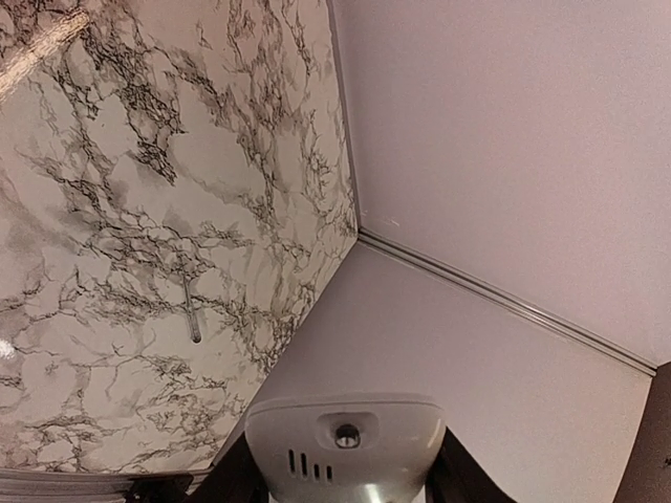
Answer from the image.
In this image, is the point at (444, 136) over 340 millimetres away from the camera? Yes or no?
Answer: Yes.
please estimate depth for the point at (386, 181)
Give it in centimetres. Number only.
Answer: 74.3
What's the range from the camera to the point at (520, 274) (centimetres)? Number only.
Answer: 75.7
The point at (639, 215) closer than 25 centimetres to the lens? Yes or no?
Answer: No.
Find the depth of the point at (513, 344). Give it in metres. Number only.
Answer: 0.808
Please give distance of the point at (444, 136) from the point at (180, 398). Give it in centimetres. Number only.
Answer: 61.6
